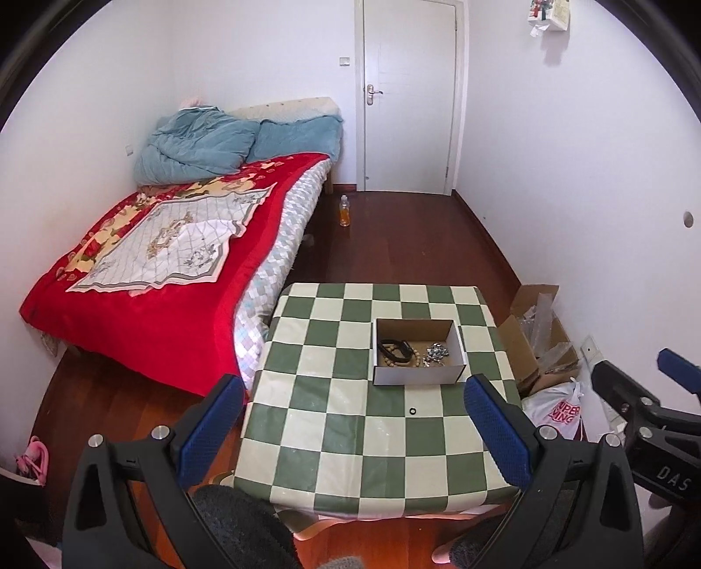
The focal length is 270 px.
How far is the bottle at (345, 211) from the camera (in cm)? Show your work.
Physical size ≈ 23.7 cm
Edge pixels: (345, 194), (345, 226)
Size in the image = 226 − 194 = 32 px
Depth = focal length × physical size ÷ size in the image = 270 × 23.7 ÷ 32 = 200.0 cm
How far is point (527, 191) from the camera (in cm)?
119.8
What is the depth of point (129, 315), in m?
0.619
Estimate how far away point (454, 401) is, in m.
0.496
